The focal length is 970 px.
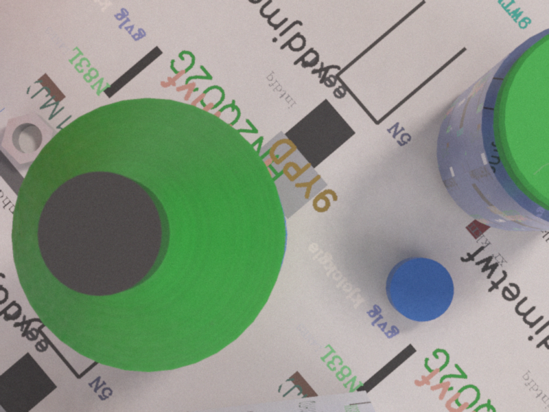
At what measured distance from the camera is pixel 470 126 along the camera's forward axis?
17.22 inches

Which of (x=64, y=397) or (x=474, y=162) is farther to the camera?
(x=64, y=397)

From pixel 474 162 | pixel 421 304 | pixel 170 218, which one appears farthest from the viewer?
pixel 421 304

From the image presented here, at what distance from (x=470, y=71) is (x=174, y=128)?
0.292 metres

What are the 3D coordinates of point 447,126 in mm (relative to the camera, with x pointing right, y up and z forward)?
(91, 42, 511)

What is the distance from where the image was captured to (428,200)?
543mm

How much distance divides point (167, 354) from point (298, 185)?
256 millimetres

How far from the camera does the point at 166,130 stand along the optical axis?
0.953 ft

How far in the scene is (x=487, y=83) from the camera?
420 millimetres

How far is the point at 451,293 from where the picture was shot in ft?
1.695

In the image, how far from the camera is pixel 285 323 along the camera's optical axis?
54.2cm

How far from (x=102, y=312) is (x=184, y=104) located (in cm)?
7.7

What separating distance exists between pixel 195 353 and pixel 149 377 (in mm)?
247

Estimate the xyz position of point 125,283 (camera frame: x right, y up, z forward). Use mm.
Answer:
(-36, -19, 233)

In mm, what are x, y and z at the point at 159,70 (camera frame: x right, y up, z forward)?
(-65, 76, 548)

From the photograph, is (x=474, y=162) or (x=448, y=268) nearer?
(x=474, y=162)

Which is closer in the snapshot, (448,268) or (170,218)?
(170,218)

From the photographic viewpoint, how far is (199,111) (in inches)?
12.22

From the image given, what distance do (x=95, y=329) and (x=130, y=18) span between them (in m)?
0.301

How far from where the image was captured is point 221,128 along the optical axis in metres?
0.307

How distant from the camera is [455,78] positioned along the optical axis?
0.545m

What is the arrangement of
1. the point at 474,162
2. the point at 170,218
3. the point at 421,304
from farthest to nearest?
the point at 421,304 → the point at 474,162 → the point at 170,218

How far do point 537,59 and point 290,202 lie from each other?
19.0 cm
